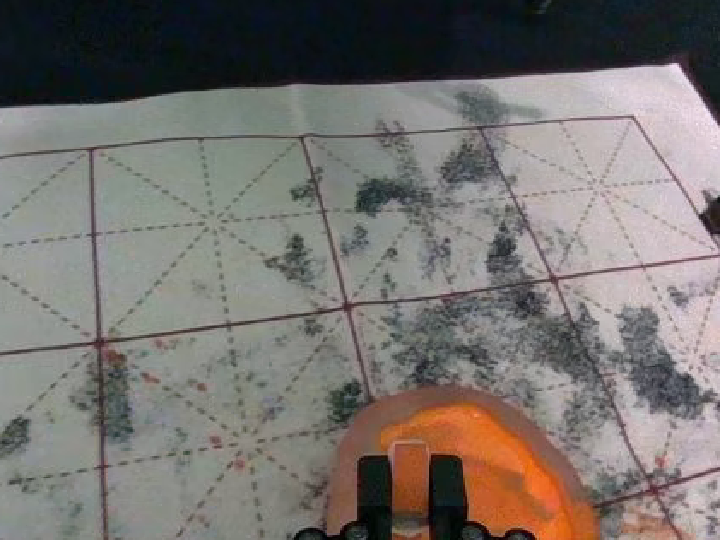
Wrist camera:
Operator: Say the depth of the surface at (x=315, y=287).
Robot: That's 0.288 metres.
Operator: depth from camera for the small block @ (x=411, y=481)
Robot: Approximately 0.152 metres.
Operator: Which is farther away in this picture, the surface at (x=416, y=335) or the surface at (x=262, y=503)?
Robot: The farther one is the surface at (x=416, y=335).
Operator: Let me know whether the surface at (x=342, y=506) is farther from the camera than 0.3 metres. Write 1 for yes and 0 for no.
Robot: 0
